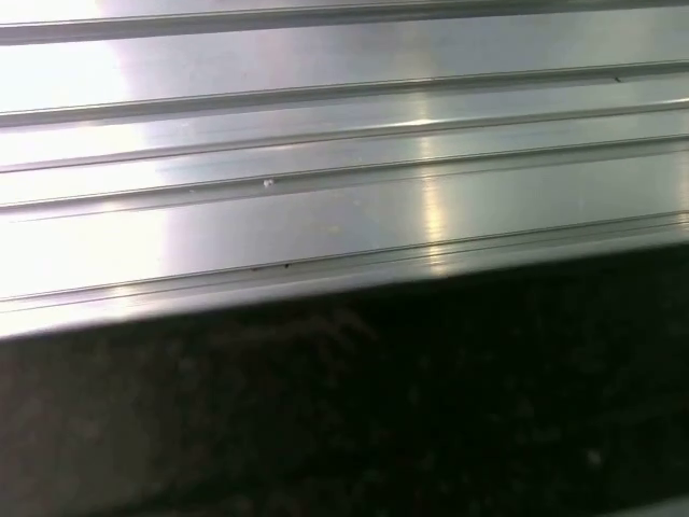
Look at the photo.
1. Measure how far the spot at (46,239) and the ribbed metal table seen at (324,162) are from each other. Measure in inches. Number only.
5.1
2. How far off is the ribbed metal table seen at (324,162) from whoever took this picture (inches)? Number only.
8.0
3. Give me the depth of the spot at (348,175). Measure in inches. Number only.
8.1
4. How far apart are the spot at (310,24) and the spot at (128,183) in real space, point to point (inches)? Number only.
4.5
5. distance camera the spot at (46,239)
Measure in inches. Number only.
7.3
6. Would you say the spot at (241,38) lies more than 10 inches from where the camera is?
no
